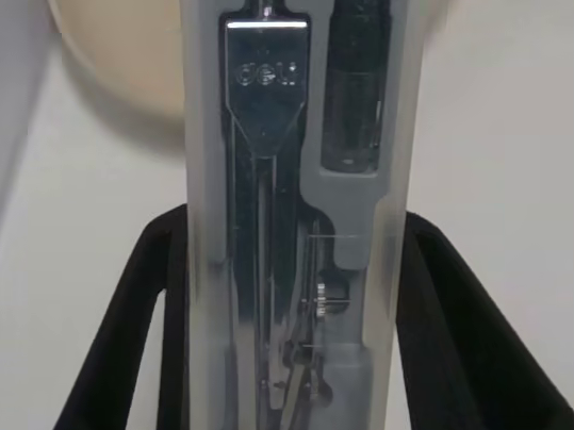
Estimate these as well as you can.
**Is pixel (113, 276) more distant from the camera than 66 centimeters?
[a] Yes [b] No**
b

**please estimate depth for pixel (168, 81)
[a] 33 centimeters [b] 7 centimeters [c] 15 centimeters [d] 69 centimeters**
a

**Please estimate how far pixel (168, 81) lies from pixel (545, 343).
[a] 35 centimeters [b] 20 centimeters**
b

